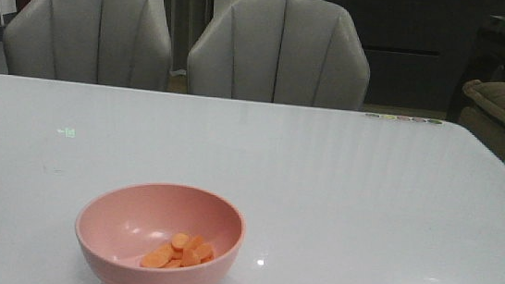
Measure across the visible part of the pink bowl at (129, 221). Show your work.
Physical span: about 12.9 cm
Edges: (80, 246), (242, 237)
Span in pixels = sqrt((242 - 80)^2 + (246 - 237)^2) = 162 px
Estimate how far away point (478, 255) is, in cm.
45.7
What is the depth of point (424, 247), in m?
0.46
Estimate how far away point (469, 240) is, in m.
0.48
